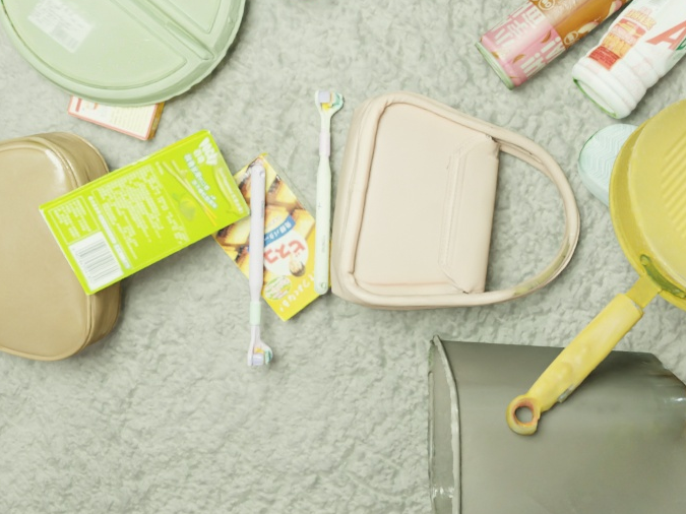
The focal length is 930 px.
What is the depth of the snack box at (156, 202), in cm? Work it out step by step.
Opposite edges: (61, 251), (227, 168)
True size ≈ 16.3 cm
Size in pixels = √((227 - 61)² + (251 - 168)²) = 186 px
Distance = focal length × true size / size in pixels = 930 × 16.3 / 186 = 81.5 cm
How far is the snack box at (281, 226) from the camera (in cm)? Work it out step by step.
Opposite edges: (234, 177), (313, 277)
True size ≈ 12.1 cm
Size in pixels = √((313 - 234)² + (277 - 177)²) = 127 px
Distance = focal length × true size / size in pixels = 930 × 12.1 / 127 = 88.6 cm
